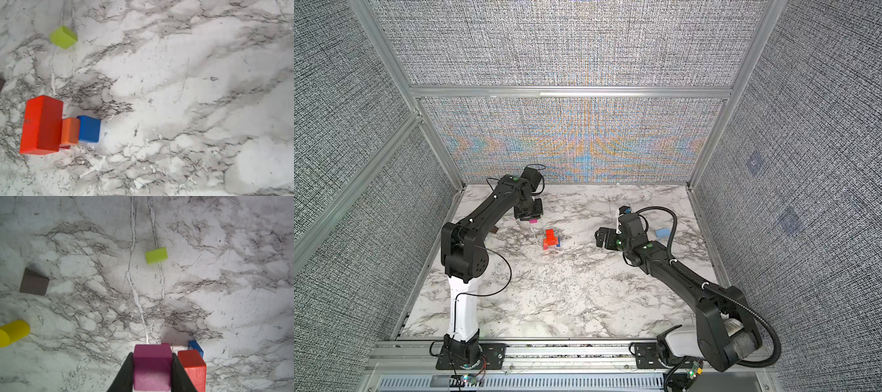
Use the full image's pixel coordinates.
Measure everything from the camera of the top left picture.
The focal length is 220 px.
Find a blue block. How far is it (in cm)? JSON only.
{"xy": [89, 129], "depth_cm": 28.8}
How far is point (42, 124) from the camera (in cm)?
24.8
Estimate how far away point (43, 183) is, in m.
0.320
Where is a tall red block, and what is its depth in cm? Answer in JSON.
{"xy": [43, 125], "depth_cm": 25.0}
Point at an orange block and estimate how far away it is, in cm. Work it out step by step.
Pixel: (70, 131)
Endpoints: (69, 145), (71, 117)
Size in the image = √((71 − 69)² + (145 − 117)²) = 28 px
True size ≈ 3.2 cm
Depth = focal length × true size / size in the image = 220 × 3.2 / 28 = 25.1 cm
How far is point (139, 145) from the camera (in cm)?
27.0
